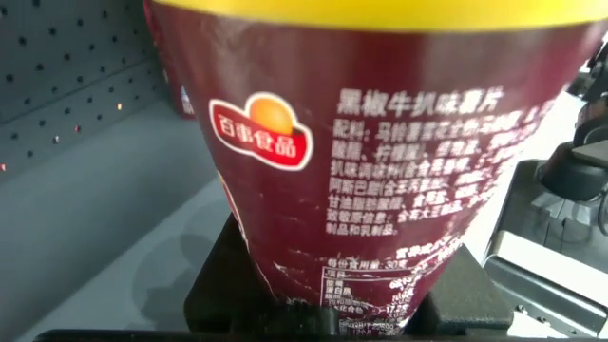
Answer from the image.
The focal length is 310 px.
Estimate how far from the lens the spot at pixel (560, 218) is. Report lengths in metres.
Roughly 0.444 metres from the viewpoint.
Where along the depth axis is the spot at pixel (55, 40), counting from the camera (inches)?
Looks like 10.8 inches.
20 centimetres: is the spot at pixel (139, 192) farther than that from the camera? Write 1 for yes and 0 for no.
1
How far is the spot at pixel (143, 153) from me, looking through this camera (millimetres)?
The spot at pixel (143, 153) sits about 320 millimetres away.
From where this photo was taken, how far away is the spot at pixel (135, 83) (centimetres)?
It's roughly 35.0 centimetres from the lens.
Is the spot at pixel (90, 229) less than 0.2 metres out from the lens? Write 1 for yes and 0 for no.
0
